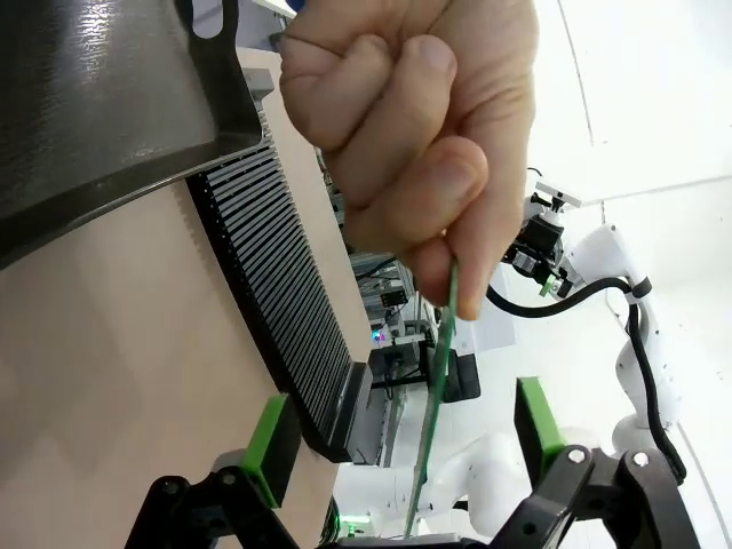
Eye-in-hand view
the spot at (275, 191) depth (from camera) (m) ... 0.5
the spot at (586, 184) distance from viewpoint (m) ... 3.8
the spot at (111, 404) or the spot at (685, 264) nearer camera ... spot at (111, 404)
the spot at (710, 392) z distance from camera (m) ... 2.8
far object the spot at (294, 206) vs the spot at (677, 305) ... spot at (677, 305)
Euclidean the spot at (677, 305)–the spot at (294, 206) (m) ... 5.0
